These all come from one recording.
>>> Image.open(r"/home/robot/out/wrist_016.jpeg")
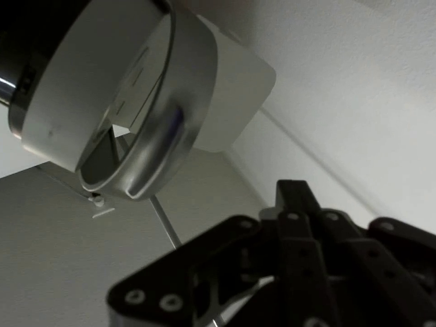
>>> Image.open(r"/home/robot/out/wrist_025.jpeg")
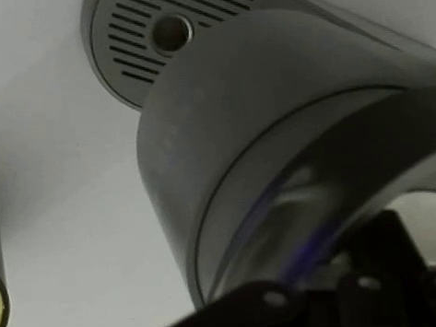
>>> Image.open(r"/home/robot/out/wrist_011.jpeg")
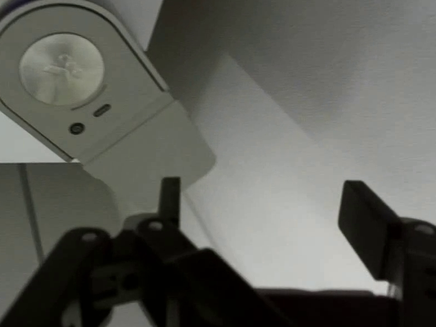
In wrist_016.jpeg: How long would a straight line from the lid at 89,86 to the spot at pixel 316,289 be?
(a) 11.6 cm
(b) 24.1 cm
(a) 11.6 cm
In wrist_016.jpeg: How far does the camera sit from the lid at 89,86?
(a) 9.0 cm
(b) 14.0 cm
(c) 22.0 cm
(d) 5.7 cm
(b) 14.0 cm
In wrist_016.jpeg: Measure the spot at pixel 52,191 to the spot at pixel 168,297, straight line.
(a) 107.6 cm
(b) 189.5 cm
(a) 107.6 cm
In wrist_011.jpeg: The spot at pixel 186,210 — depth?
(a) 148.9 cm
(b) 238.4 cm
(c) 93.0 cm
(c) 93.0 cm
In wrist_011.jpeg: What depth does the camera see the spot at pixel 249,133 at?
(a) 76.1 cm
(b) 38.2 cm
(a) 76.1 cm
